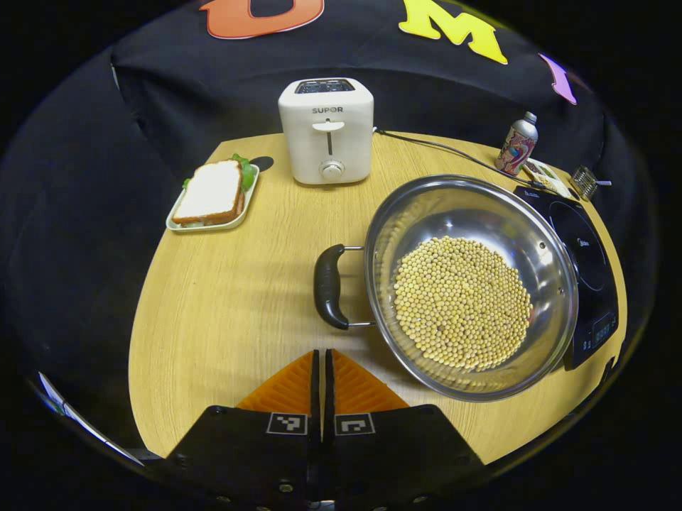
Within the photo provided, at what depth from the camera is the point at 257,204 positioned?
313 mm

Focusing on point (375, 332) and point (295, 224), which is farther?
point (295, 224)

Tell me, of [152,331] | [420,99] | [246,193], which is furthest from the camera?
[420,99]

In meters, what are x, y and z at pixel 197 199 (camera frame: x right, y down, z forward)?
(-0.206, -0.095, 0.275)

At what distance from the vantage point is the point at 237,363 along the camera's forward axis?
189 millimetres

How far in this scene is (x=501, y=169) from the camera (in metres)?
0.377

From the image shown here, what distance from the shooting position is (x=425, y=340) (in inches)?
8.22

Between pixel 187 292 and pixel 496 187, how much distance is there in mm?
422

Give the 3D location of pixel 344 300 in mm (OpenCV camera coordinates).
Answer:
(4, 53, 233)

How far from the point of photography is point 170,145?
1.430ft

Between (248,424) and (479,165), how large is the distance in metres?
0.555

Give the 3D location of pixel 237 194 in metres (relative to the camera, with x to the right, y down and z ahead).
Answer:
(-0.141, -0.096, 0.281)

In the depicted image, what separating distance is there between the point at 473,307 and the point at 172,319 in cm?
35.9

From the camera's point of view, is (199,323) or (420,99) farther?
(420,99)

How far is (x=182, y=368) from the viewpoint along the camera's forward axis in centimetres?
17.7

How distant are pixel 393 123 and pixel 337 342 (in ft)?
1.834

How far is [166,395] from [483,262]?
439mm

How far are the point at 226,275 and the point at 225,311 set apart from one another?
51 mm

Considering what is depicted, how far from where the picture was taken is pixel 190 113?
371 millimetres

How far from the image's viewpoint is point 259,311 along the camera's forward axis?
22.3cm

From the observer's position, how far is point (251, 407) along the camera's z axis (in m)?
0.078

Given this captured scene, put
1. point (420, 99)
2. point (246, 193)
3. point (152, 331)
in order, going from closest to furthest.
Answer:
1. point (152, 331)
2. point (246, 193)
3. point (420, 99)

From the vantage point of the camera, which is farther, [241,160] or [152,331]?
[241,160]
